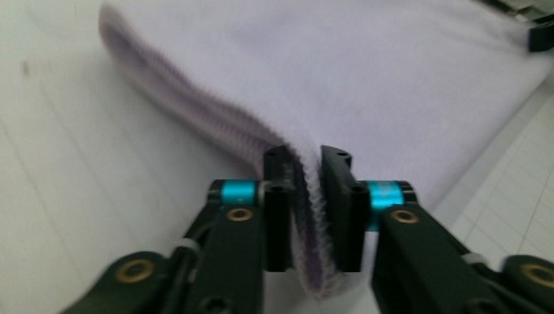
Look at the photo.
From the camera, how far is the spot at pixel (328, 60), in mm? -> About 202 mm from the camera.
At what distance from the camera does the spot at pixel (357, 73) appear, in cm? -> It's roughly 20.2 cm from the lens.
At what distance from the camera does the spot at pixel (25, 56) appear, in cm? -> 15.0 cm from the camera.
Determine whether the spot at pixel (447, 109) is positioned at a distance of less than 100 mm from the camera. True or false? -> false
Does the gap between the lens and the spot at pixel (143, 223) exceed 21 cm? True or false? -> false
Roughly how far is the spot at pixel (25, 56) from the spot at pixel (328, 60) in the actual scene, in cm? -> Just about 17.9 cm.
